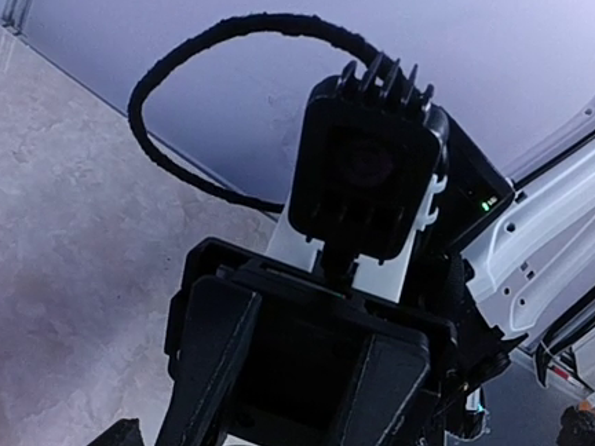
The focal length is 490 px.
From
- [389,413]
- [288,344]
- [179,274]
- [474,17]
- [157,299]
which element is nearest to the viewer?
[389,413]

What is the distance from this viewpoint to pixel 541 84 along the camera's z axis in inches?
21.16

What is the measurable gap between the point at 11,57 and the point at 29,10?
0.540 feet

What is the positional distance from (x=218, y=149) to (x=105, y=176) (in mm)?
215

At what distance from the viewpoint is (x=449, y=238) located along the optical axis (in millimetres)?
237

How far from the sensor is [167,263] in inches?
18.91

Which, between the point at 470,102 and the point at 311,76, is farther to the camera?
the point at 311,76

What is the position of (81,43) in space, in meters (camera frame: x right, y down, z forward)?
(-0.338, -0.272, 0.669)

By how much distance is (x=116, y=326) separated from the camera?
0.396 meters

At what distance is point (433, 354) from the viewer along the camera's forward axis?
15.8 centimetres

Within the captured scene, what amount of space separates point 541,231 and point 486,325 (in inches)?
6.92

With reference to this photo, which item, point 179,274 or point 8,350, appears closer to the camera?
point 8,350

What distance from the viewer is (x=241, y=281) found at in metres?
0.153

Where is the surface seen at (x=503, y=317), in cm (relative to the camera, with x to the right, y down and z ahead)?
(18.8, 8.8, 41.5)

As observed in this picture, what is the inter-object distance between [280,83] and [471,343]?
1.323 ft

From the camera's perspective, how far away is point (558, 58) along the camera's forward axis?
1.693ft

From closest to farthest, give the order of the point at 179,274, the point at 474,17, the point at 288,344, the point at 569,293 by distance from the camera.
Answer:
the point at 288,344
the point at 179,274
the point at 474,17
the point at 569,293

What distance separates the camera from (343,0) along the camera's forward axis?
1.818 feet

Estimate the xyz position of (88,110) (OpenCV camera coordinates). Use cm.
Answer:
(-27.2, -14.1, 58.1)

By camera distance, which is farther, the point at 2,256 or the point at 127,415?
the point at 2,256

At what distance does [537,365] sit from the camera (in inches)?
27.87

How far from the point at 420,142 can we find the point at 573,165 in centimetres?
22.8

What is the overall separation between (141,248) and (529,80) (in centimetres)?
49.3
